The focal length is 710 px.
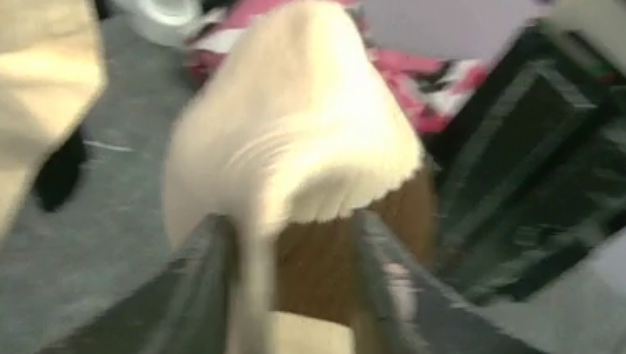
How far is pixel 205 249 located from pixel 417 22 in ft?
2.34

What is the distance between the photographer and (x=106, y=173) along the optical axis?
519mm

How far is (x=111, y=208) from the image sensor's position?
19.69 inches

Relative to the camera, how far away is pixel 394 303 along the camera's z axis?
0.315 ft

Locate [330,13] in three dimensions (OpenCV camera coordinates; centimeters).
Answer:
(0.4, -3.9, 17.0)

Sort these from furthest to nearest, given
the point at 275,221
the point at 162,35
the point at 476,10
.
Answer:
the point at 476,10 → the point at 162,35 → the point at 275,221

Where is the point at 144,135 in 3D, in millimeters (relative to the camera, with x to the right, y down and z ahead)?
(-133, -33, 559)

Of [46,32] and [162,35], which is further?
[162,35]

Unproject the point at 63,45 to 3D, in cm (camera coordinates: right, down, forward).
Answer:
(-10.3, -5.4, 28.8)

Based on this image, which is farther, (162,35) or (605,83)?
(162,35)

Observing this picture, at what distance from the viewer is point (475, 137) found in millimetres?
239

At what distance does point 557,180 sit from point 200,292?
0.15 metres

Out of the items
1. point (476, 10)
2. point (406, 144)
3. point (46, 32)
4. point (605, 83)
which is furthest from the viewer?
point (476, 10)

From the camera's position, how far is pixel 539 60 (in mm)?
218

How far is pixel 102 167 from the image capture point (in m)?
0.52

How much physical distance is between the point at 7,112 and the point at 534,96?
0.20 m

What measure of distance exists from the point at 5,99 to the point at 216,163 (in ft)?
0.55

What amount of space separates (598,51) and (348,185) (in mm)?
103

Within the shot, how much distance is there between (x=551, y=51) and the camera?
21.8cm

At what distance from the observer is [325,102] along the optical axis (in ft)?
0.51

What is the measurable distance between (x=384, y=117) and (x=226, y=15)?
0.49 meters

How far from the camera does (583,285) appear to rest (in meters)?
0.69

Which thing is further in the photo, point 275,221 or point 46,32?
point 46,32
